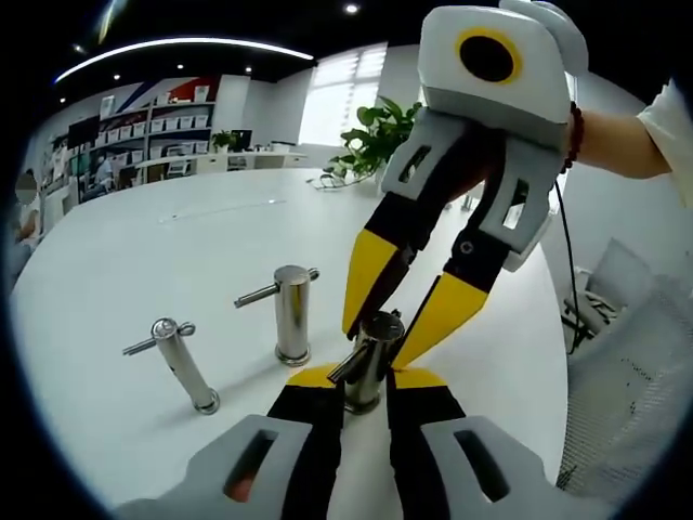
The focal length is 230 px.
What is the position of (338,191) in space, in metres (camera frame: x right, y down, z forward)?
(-0.071, -0.227, 0.690)

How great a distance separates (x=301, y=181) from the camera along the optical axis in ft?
2.495

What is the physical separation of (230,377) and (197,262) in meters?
0.162

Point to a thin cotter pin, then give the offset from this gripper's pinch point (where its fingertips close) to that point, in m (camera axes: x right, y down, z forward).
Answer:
(344,368), offset (-0.010, -0.013, -0.024)

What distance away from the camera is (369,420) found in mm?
111

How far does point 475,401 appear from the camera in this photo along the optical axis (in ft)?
0.420

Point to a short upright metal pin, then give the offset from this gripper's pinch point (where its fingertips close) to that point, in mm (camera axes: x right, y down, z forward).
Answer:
(367, 375), offset (0, -4, -13)

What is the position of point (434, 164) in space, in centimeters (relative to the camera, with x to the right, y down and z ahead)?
(3.5, -4.8, 9.9)

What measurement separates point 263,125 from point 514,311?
5931 mm

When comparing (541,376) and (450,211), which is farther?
(450,211)

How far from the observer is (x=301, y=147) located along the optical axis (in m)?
3.753

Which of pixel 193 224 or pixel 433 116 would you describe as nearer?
pixel 433 116

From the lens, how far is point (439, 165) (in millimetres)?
98

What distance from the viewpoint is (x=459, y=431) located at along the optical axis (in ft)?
0.161

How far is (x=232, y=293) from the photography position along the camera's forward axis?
0.616ft

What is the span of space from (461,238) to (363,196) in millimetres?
614

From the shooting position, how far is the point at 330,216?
437 millimetres

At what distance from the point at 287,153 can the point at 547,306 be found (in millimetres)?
3471

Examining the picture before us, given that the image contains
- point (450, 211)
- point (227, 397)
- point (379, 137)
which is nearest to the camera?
point (227, 397)
